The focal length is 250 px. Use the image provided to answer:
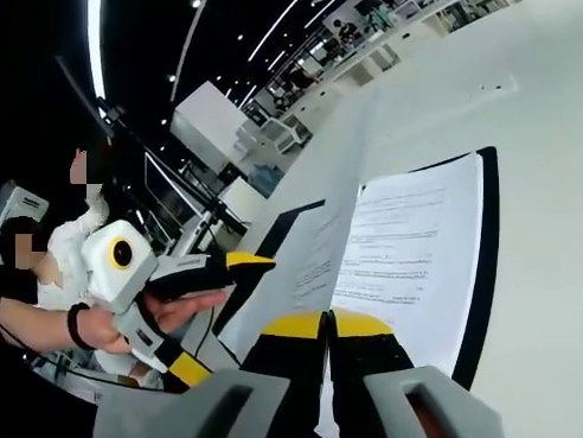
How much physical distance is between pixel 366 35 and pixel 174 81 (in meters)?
3.997

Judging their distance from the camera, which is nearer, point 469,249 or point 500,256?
point 500,256

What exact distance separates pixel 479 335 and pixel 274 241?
0.439 metres

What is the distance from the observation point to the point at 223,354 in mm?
374

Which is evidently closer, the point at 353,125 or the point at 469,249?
the point at 469,249

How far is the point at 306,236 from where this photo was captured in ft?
1.365

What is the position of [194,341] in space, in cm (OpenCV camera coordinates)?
(-23.6, 29.0, 51.6)

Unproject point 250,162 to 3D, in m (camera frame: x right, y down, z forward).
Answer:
(-0.755, -1.019, 4.428)

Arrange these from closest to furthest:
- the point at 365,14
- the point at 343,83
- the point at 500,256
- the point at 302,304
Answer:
1. the point at 500,256
2. the point at 302,304
3. the point at 343,83
4. the point at 365,14

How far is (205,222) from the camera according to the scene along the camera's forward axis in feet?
2.142

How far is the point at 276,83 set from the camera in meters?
4.873

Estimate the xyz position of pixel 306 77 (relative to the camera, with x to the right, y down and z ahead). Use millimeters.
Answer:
(241, -2902, 4583)

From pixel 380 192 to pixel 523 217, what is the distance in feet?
0.617

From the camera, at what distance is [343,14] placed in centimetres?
405.4

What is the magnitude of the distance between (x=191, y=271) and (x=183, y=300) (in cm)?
3.8

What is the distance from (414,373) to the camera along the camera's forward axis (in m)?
0.054

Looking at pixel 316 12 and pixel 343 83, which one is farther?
pixel 316 12

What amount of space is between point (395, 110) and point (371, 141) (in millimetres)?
106

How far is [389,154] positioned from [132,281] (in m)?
0.397

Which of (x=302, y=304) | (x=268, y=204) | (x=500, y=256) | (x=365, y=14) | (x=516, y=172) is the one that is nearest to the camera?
(x=500, y=256)

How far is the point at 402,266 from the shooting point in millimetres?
210

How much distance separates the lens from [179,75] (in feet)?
11.131

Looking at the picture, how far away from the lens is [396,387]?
49 millimetres
